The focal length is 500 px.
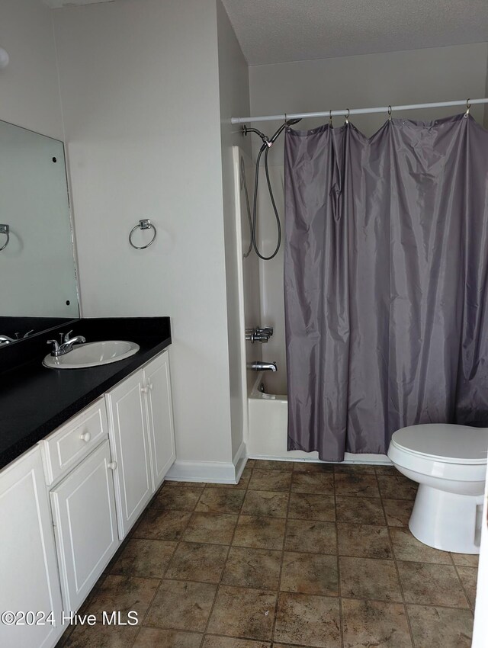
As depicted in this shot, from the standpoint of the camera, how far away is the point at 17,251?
2.15 meters

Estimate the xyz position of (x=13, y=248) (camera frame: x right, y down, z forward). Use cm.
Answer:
(-97, -32, 212)

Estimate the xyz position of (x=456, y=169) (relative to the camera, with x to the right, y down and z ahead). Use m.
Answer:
(1.01, -0.74, 2.40)

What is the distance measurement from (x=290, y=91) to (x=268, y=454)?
2.22 metres

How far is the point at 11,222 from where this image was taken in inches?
83.2

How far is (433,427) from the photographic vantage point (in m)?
2.30

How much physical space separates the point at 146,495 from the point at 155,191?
1.42m

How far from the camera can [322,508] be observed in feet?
7.90

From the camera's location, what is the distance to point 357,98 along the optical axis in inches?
122

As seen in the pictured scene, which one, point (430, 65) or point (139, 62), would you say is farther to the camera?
point (430, 65)

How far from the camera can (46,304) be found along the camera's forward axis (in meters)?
2.34

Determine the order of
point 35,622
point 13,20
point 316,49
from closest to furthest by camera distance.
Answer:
1. point 35,622
2. point 13,20
3. point 316,49

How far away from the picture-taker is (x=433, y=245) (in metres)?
2.47

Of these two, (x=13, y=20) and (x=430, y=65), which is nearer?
(x=13, y=20)

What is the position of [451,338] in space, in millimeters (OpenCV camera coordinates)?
(1034, 70, 2520)

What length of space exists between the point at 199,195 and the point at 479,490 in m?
1.76

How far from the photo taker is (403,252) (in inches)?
98.4

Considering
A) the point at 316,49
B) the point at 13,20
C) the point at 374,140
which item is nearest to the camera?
the point at 13,20

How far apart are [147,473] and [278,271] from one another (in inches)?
62.7

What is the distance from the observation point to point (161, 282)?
99.4 inches

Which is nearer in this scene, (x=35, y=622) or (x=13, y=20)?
(x=35, y=622)

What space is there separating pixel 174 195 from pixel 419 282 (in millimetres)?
1282

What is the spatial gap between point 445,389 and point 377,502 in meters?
0.66
